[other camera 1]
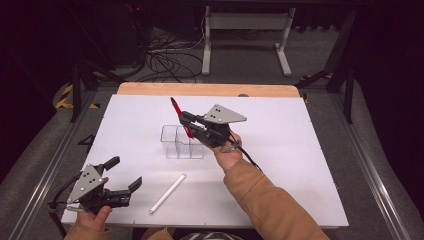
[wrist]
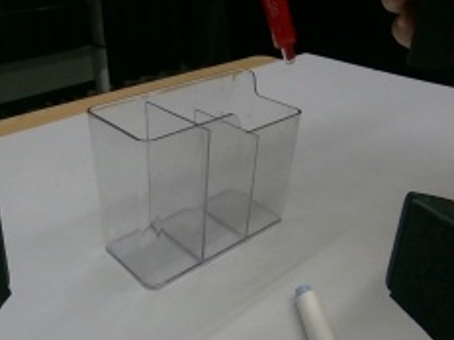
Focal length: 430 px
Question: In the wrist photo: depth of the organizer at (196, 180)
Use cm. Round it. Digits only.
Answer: 25

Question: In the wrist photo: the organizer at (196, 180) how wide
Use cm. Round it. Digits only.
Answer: 13

